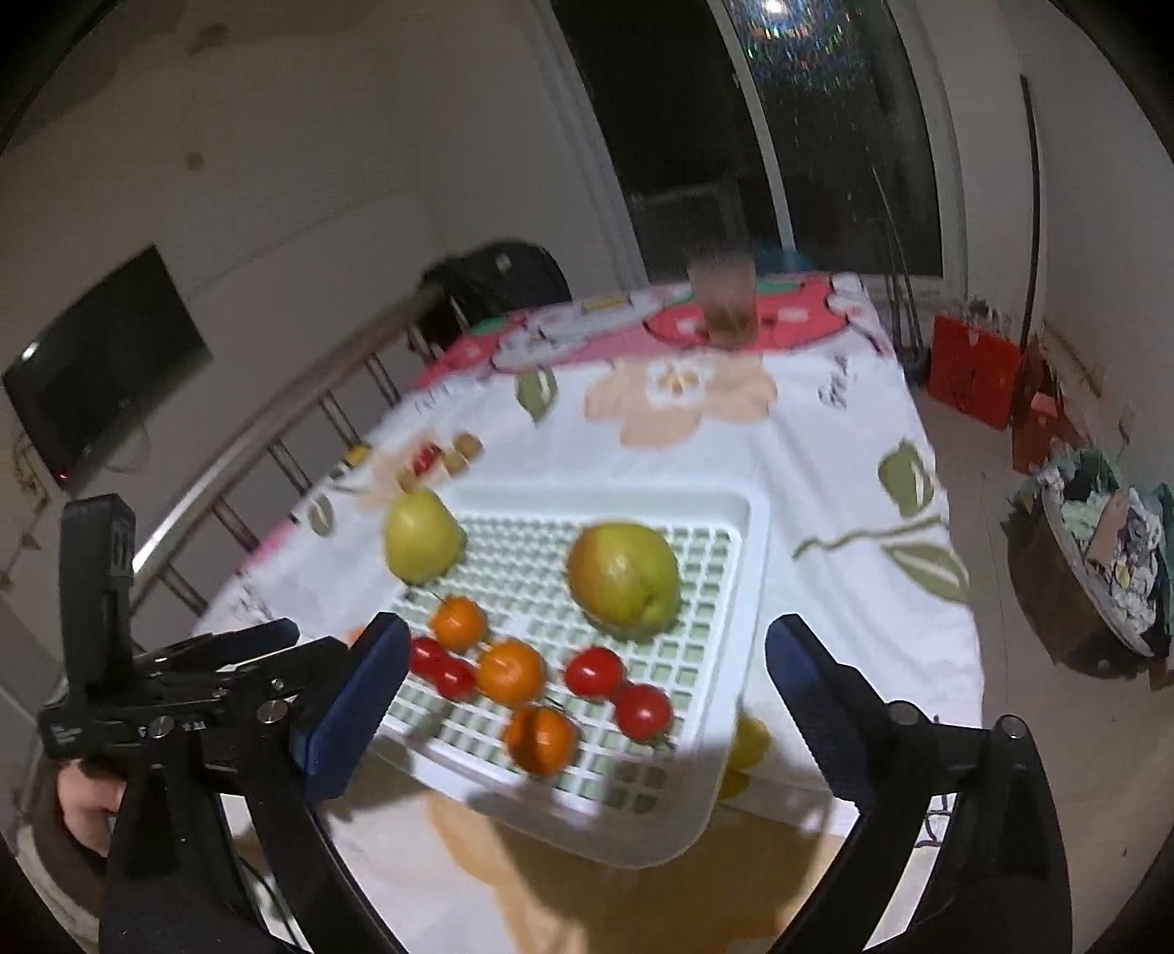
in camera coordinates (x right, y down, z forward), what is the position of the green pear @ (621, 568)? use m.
(0.020, 0.042, 0.237)
